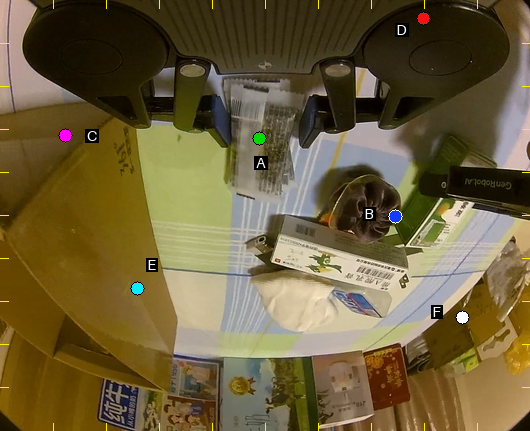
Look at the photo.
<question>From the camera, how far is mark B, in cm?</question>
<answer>Estimated at 18.0 centimetres.</answer>
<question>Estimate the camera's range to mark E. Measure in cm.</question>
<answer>18.0 centimetres.</answer>
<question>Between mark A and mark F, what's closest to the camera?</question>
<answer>Mark A is nearer.</answer>
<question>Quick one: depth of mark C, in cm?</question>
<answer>9.6 centimetres or so.</answer>
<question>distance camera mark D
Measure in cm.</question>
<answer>Estimated at 3.3 centimetres.</answer>
